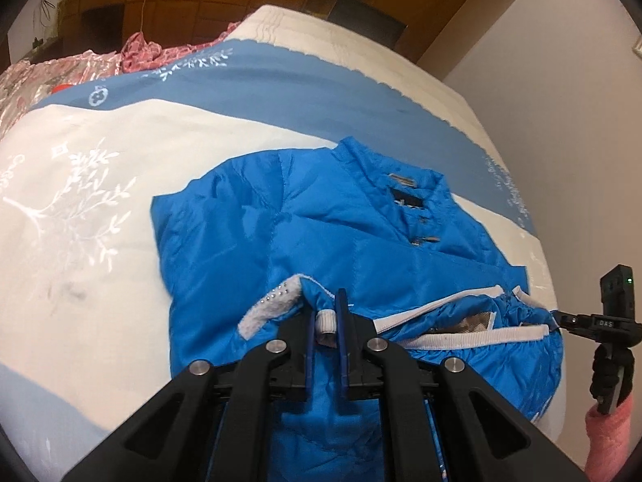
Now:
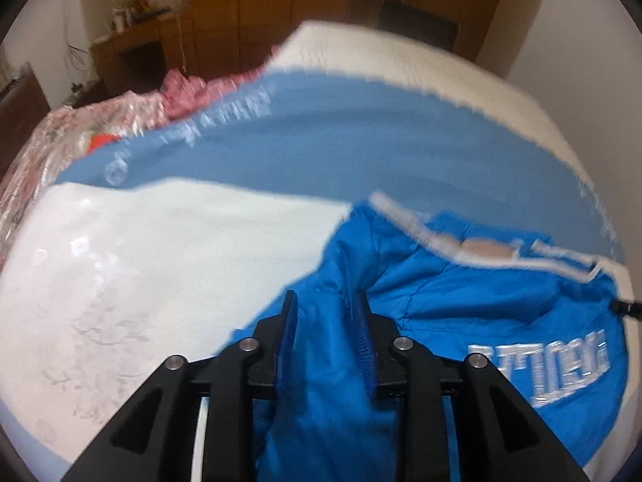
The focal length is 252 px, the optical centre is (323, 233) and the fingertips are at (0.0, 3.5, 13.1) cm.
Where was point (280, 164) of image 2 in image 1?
[231, 98]
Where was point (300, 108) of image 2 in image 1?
[250, 67]
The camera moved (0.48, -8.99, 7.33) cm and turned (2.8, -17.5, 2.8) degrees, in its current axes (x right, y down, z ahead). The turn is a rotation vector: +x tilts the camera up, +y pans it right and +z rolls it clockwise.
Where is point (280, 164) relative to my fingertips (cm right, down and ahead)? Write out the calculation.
Same point in image 1: (231, 98)
Lens distortion: too large to triangulate
Depth by eye: about 23.9 cm
Right of the camera: about -4.2 cm
Down from the camera: about -6.8 cm
Offset = (right, down, depth) - fingertips = (-4.2, -6.8, 23.9) - (0.0, 3.5, 13.1) = (-4.2, -10.3, 10.8) cm
Would the fingertips close on that exact spot? no
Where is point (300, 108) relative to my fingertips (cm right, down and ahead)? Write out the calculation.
Same point in image 1: (250, 67)
Lens distortion: too large to triangulate
Depth by eye: about 29.4 cm
Right of the camera: about -2.8 cm
Down from the camera: about -16.0 cm
Offset = (right, down, depth) - fingertips = (-2.8, -16.0, 29.4) - (0.0, 3.5, 13.1) = (-2.8, -19.5, 16.3) cm
Would the fingertips close on that exact spot? no
